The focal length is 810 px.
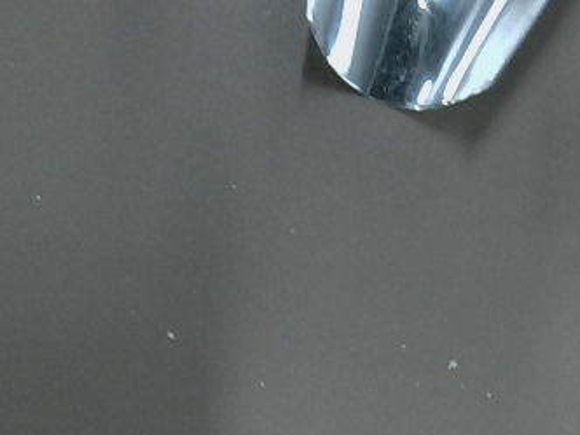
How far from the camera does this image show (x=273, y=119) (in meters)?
0.297

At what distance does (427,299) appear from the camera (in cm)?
29.0

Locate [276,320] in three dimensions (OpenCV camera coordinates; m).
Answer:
(-0.005, 0.037, 0.292)

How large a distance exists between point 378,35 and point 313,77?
1.14 inches

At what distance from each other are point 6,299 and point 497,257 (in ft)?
0.582

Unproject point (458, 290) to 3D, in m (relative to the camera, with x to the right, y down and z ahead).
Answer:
(0.061, 0.027, 0.290)

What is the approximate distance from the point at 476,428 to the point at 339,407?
0.051m

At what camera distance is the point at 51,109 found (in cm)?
30.0

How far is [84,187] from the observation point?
298 mm

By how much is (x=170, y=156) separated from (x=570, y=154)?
14.5 cm

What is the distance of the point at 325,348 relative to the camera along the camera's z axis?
29.0 cm

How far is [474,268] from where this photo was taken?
0.290m

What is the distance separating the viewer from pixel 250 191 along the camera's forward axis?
0.296 meters

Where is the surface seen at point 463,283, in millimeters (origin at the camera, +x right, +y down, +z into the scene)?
(63, 24, 290)

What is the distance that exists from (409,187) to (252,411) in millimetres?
99

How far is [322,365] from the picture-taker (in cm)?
29.0

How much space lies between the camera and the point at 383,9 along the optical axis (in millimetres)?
281

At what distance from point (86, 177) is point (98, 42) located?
48 millimetres
